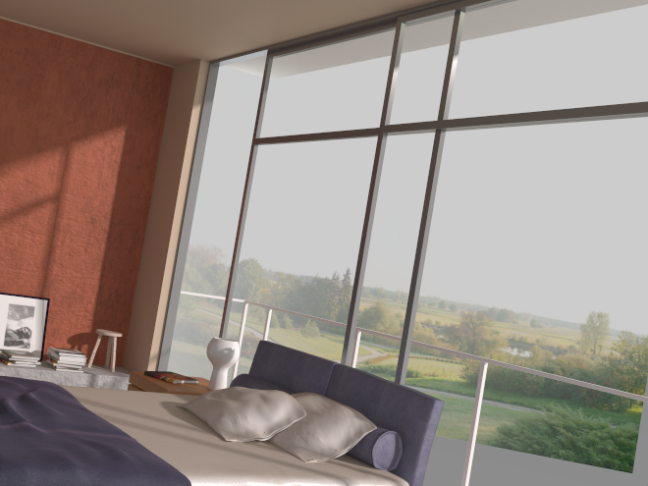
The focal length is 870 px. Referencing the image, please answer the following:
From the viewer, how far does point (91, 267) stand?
786 centimetres

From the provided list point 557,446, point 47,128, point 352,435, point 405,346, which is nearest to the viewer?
point 352,435

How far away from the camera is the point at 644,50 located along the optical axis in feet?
79.0

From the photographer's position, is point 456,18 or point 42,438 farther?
point 456,18

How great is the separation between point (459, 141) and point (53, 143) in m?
18.0

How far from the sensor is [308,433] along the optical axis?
4194mm

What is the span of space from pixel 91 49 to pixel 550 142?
1841cm

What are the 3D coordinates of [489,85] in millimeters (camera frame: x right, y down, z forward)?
(4554, -4342, 24405)

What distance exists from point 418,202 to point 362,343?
4.20 meters

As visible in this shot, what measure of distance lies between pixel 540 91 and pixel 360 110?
4.91 m

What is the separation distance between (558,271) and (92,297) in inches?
715

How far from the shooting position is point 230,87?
25.0 meters

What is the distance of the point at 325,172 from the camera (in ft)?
80.9

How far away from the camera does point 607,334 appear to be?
23780 mm

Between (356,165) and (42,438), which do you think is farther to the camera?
(356,165)

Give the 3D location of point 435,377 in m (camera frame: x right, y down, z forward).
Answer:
(3.04, 3.68, 24.09)

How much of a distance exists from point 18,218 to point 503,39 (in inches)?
763

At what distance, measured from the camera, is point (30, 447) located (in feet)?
10.6

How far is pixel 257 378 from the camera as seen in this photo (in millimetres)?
5184

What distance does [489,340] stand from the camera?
24.0 m

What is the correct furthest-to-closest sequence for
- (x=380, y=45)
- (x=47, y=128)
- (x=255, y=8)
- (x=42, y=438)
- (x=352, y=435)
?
(x=47, y=128), (x=380, y=45), (x=255, y=8), (x=352, y=435), (x=42, y=438)

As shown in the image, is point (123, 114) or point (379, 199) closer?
point (123, 114)

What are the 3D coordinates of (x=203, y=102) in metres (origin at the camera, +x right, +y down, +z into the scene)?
(-1.08, -1.26, 7.74)
